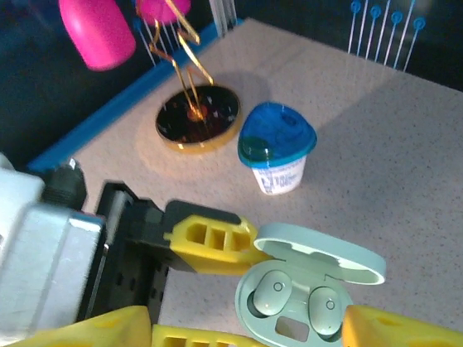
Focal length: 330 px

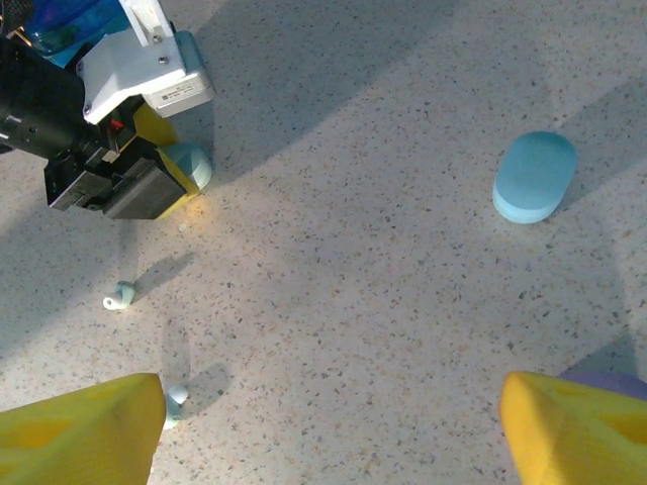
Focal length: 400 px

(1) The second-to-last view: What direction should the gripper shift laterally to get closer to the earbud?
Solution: right
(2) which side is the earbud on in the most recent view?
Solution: left
